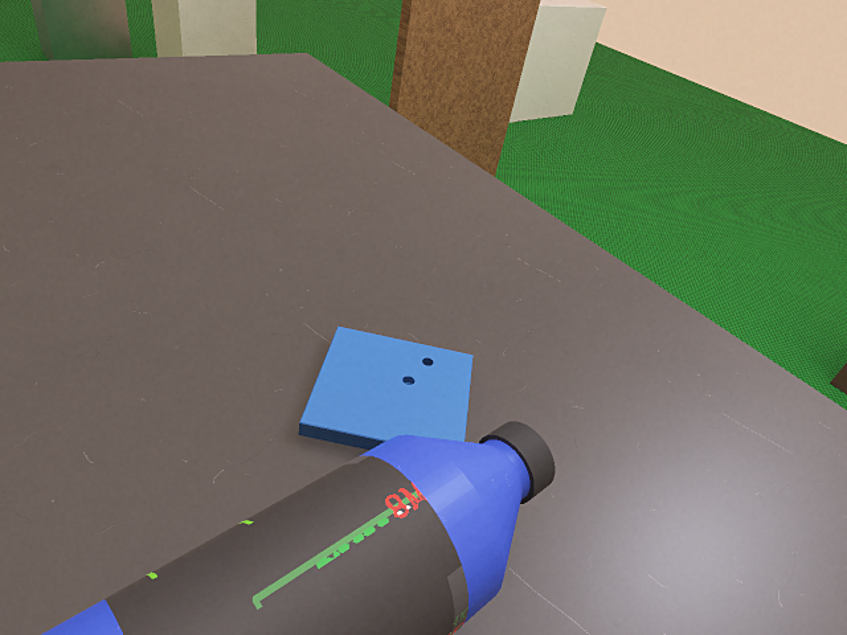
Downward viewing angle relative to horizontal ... 38 deg
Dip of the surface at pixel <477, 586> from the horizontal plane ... 68 deg
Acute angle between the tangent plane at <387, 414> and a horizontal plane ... 0 deg
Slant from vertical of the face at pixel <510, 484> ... 43 deg
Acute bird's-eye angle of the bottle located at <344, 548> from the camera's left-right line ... 41 deg
